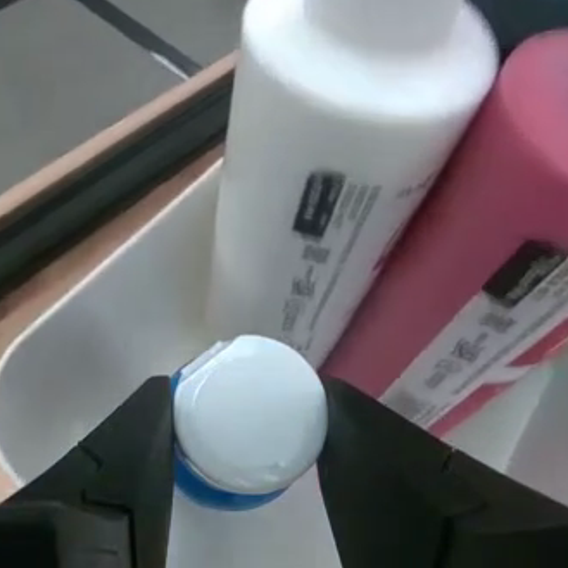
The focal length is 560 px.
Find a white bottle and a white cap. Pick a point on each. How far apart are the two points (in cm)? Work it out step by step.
White bottle: pixel (344, 147), depth ≈ 10.3 cm
White cap: pixel (249, 415), depth ≈ 9.5 cm
Difference across the image ≈ 5.1 cm
Depth difference = 10.3 - 9.5 = 0.8 cm
Total distance = sqrt(difference across the image^2 + depth difference^2) = sqrt(5.1^2 + 0.8^2) = 5.2 cm
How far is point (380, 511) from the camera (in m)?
0.079
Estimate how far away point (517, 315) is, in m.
0.116
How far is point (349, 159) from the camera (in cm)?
10.5
